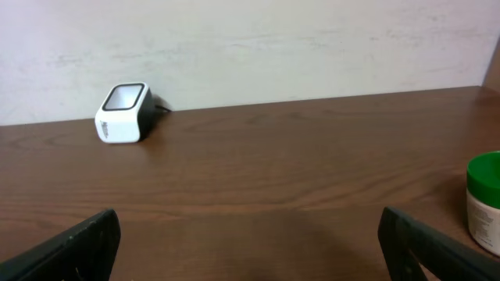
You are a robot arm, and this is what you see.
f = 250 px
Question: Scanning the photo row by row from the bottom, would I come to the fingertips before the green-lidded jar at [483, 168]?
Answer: Yes

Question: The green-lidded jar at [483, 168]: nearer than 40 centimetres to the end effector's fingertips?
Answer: Yes

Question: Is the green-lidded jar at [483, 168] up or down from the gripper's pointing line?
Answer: Down

